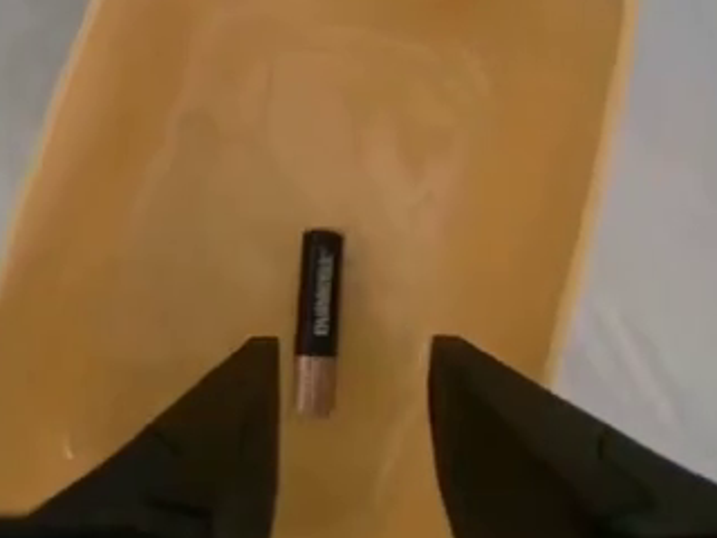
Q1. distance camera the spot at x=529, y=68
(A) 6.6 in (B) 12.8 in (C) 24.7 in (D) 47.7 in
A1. (A) 6.6 in

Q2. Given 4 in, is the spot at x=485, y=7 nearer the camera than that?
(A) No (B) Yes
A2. (A) No

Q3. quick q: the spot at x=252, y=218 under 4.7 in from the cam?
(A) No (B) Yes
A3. (A) No

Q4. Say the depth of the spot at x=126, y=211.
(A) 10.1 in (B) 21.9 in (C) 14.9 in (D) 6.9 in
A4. (D) 6.9 in

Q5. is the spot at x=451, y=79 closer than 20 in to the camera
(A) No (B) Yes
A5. (B) Yes

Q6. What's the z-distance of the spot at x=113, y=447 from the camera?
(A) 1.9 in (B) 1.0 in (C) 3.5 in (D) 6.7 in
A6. (D) 6.7 in

